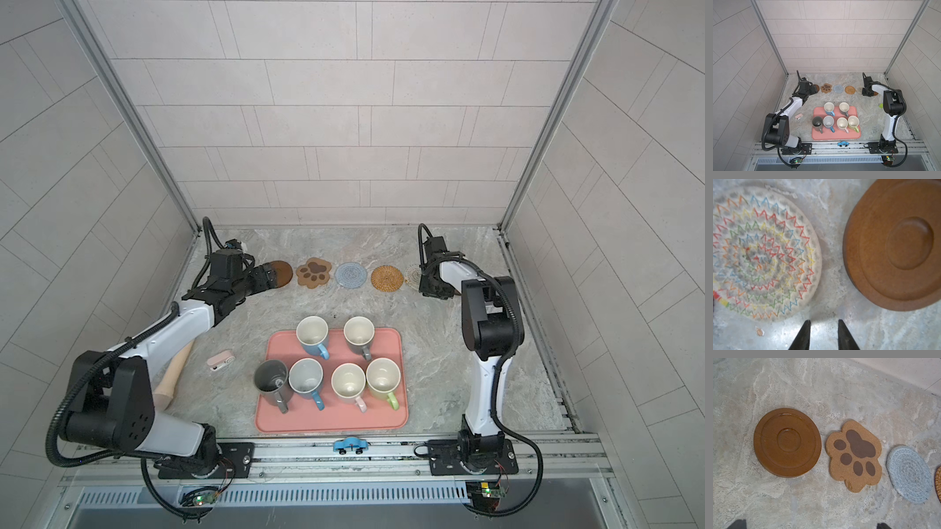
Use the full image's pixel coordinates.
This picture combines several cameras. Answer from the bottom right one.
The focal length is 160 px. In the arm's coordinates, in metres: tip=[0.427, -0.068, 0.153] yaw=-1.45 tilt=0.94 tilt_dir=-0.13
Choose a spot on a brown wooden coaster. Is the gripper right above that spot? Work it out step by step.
Brown wooden coaster: pixel (787, 441)
Going straight down, the gripper lands at: (780, 517)
Offset right in the picture: about 0.002 m
Offset up in the picture: about 0.105 m
Picture right, in the arm's axes = (cos(yaw), sin(yaw)) = (cos(-1.45), sin(-1.45)) = (0.121, -0.993)
Picture up, in the arm's axes = (-sin(yaw), cos(yaw)) = (0.993, 0.121)
Move = offset right * picture right + offset up * picture up = 0.002 * (0.121, -0.993) + 0.105 * (0.993, 0.121) = (0.105, 0.011) m
Goal = tip + move = (0.427, -0.068) + (0.105, 0.011) = (0.532, -0.057) m
Length of the move = sqrt(0.105^2 + 0.011^2) = 0.106 m
Lined up (within 0.02 m)? 0.106 >= 0.02, so no
